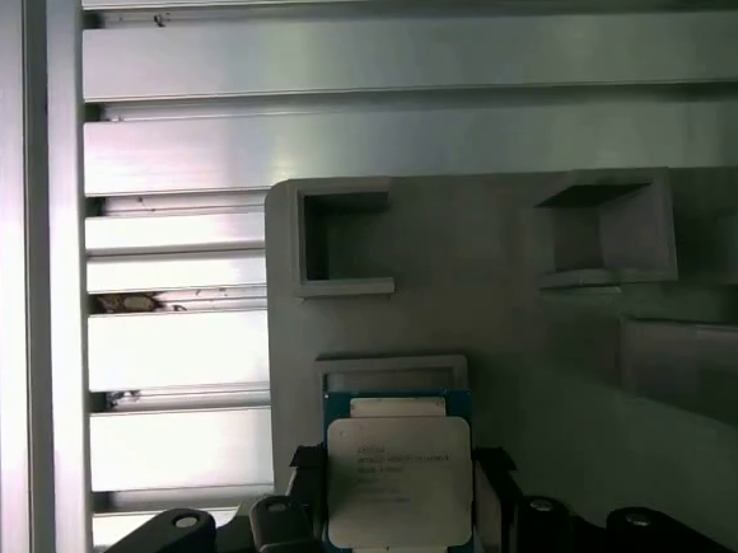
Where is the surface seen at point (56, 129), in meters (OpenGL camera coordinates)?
(-0.130, 0.061, -0.207)

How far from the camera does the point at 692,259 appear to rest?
0.204m

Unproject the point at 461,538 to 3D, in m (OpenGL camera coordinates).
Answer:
(0.026, -0.074, -0.142)

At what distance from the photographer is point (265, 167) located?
0.207 metres

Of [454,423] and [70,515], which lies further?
[70,515]

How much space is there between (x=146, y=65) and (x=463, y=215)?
5.75 inches

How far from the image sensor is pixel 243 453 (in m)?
0.202

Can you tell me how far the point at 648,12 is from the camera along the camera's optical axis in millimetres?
215

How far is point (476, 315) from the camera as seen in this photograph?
20.0cm

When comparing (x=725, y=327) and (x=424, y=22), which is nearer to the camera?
(x=725, y=327)

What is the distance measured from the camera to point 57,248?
205mm

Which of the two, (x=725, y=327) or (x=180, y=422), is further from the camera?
(x=180, y=422)

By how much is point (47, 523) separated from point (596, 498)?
220 mm

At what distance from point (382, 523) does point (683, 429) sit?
0.137 m

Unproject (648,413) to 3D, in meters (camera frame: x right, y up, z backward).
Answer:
(0.113, -0.055, -0.201)

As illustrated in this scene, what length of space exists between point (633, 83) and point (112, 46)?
22.1 cm

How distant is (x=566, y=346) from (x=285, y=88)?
15.6 cm

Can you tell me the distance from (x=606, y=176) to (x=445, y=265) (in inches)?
2.60

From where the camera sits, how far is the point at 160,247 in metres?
0.207

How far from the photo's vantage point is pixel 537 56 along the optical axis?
211mm

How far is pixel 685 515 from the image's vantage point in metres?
0.200
